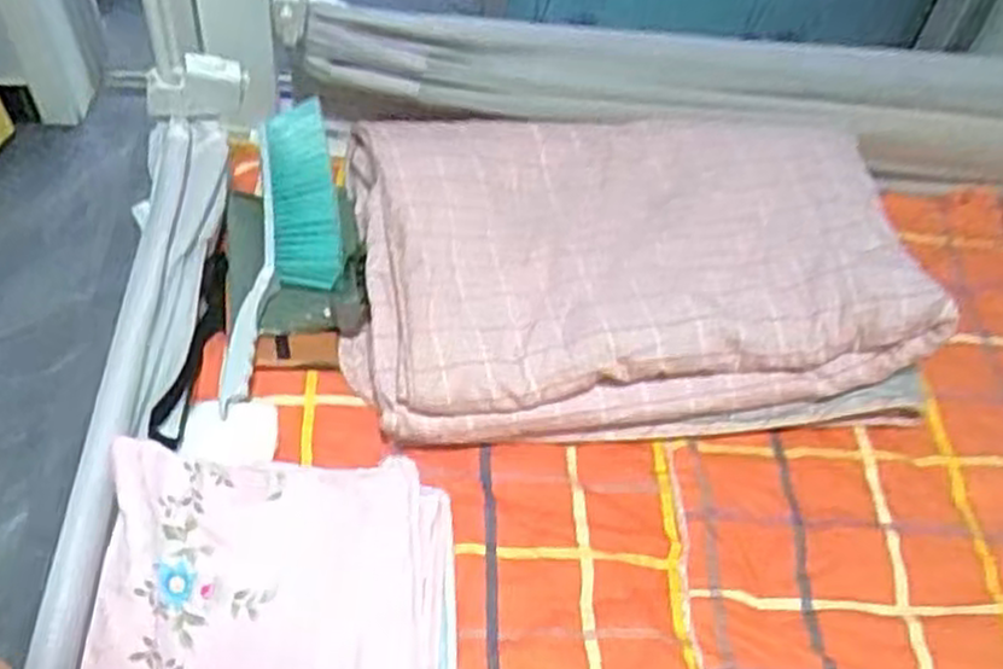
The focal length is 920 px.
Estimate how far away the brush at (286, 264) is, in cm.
87.5
